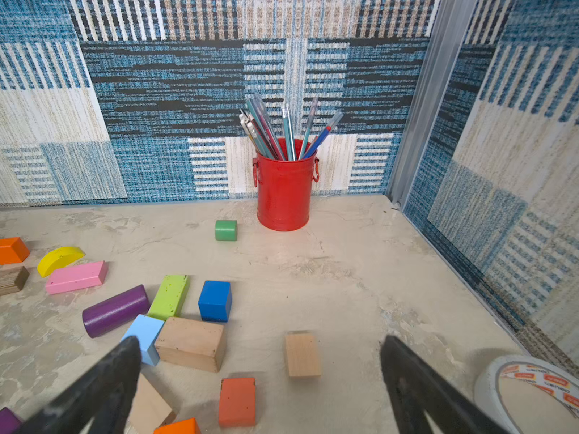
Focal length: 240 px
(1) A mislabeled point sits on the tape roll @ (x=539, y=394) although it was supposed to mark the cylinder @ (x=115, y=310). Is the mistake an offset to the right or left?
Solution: right
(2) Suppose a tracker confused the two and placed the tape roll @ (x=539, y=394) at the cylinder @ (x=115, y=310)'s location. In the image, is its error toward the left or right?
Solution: left
